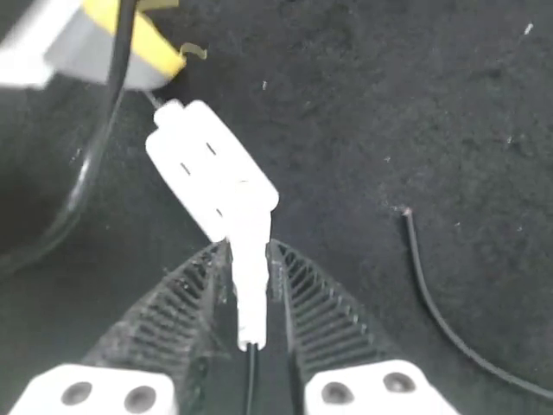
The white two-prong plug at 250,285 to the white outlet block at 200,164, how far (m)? 0.051 m.
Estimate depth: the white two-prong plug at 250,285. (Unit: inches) 4.7 in.
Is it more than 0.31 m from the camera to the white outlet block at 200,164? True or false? False.
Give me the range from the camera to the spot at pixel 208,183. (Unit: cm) 14.5 cm.
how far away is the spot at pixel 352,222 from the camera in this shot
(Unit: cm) 16.3 cm.
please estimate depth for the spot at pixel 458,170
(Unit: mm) 162 mm.
